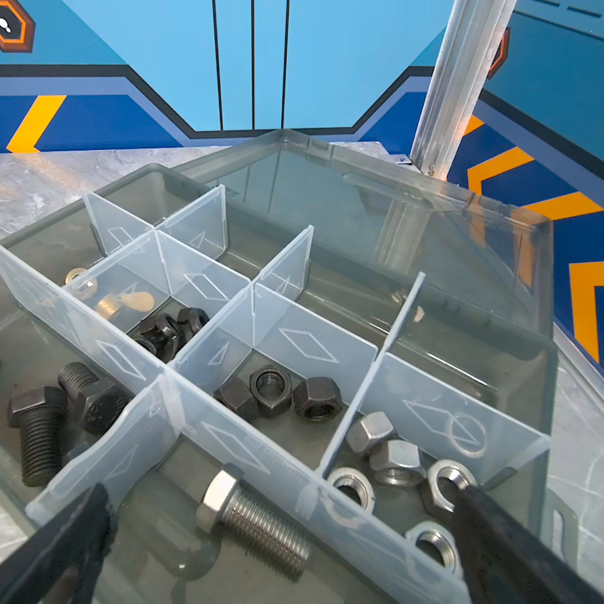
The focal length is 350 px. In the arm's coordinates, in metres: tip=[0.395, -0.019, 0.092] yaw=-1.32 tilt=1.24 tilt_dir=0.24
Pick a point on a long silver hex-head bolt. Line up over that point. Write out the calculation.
Long silver hex-head bolt: at (266, 531)
Spot straight below the gripper: (270, 563)
Error right in the picture ≈ -0.002 m
Error up in the picture ≈ 0.009 m
Picture right, in the arm's axes = (cos(yaw), sin(yaw)) = (cos(-1.32), sin(-1.32)) = (0.248, -0.969)
Picture up, in the arm's axes = (-sin(yaw), cos(yaw)) = (0.969, 0.248)
Move = error right × picture right + error up × picture up = -0.002 × (0.248, -0.969) + 0.009 × (0.969, 0.248) = (0.008, 0.004) m
New position = tip + move = (0.395, -0.019) + (0.008, 0.004) = (0.403, -0.015) m
Length of the move = √(0.008² + 0.004²) = 0.009 m
Lined up before the move (within 0.02 m)? 0.009 < 0.02, so yes
